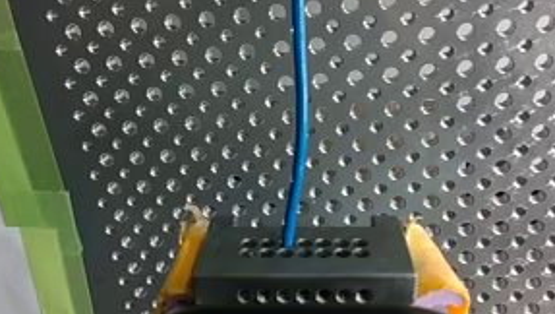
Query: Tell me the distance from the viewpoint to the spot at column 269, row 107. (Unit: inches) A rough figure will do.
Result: 13 inches.
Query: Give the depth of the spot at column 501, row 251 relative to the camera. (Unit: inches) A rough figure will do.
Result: 14 inches.
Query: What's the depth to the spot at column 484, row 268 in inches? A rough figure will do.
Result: 14 inches.
